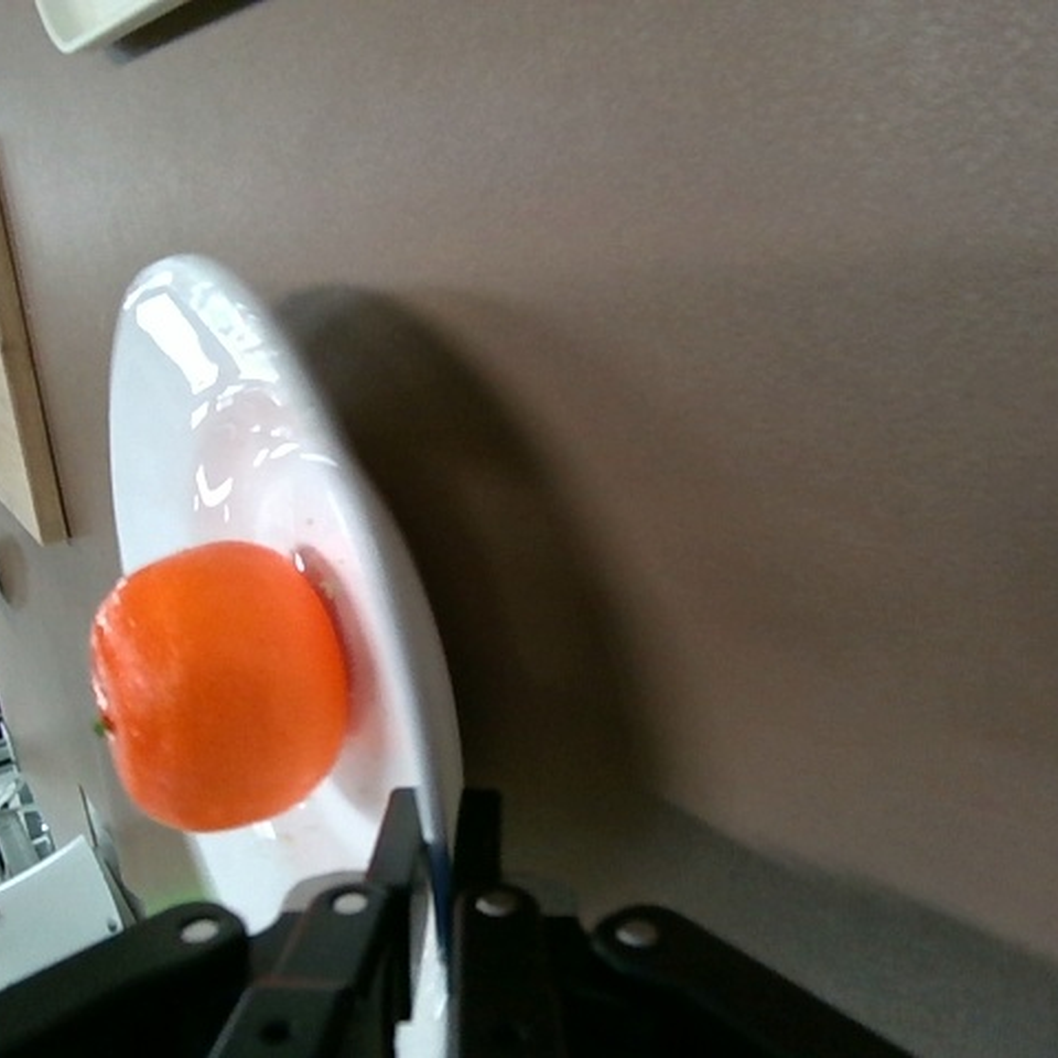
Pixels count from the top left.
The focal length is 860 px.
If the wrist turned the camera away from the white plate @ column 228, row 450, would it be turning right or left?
right
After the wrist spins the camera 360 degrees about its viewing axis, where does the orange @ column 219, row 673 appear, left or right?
left
